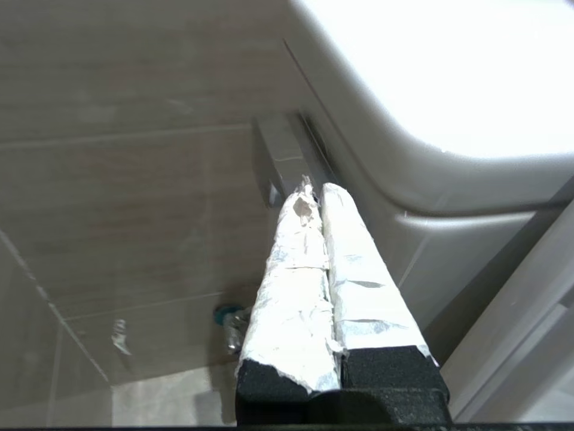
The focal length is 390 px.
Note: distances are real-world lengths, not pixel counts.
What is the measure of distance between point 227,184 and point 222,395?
1.728 feet

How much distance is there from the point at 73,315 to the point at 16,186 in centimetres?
24.8

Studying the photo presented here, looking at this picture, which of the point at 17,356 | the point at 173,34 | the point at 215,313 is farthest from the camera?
the point at 215,313

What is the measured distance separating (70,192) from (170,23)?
0.207 meters

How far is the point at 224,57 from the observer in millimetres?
356

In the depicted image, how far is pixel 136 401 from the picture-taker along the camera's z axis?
2.477 feet

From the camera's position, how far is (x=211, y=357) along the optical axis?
2.562ft

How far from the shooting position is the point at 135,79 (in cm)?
34.4

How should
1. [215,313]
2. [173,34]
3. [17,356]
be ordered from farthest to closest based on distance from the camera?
[215,313]
[17,356]
[173,34]

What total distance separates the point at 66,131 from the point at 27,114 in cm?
3.4

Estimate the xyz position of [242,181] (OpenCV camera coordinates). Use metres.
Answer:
(-0.055, -0.041, 0.473)

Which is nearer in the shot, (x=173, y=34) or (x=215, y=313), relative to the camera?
(x=173, y=34)

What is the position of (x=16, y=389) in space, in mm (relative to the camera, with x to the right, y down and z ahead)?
(-303, 195, 422)

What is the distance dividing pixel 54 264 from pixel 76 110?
220 millimetres

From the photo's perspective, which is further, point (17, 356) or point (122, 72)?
point (17, 356)

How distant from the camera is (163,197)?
45.3 cm

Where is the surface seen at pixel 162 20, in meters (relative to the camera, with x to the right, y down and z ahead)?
(-0.103, -0.161, 0.319)

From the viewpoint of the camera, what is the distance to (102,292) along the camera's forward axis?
1.761ft

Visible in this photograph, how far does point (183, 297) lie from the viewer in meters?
0.610

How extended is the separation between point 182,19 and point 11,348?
399 millimetres

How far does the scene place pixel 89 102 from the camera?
1.132 ft

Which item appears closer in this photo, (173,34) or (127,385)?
(173,34)

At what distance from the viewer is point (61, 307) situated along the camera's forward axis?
0.529 meters
